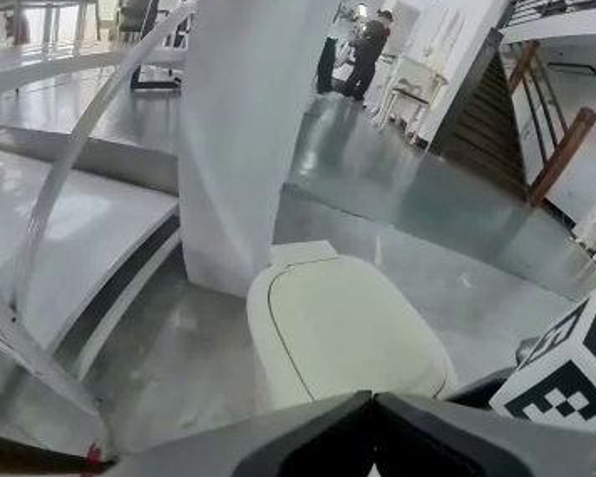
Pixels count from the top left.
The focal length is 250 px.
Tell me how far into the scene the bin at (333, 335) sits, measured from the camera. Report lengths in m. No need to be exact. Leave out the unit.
0.28
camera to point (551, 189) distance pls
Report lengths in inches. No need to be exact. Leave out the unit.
114
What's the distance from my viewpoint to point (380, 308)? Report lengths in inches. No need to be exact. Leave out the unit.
12
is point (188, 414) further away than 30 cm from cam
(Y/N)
Y
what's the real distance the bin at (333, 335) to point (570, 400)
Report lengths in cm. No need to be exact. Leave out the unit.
24
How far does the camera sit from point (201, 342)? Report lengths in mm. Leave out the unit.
671
